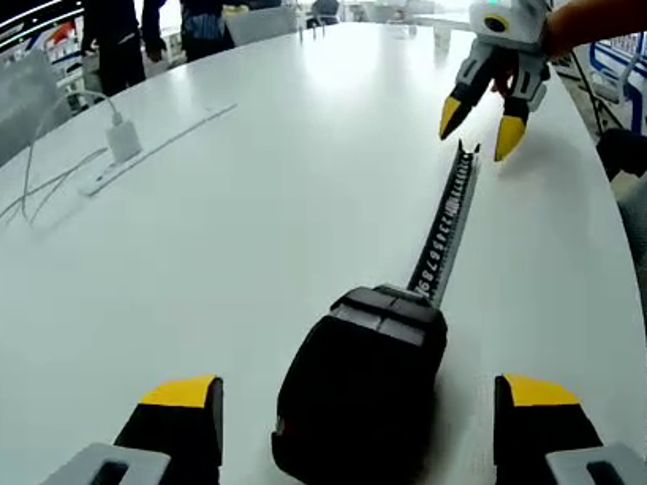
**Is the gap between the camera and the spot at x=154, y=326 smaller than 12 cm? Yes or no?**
No.

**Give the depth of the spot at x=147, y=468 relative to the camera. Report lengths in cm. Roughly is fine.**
6 cm from the camera.

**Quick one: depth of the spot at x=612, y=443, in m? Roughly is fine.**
Estimated at 0.11 m.

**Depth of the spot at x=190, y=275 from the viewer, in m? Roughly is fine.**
0.25 m.

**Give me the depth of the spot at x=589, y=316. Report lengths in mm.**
I'd say 177 mm.

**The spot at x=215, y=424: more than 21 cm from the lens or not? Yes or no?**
No.

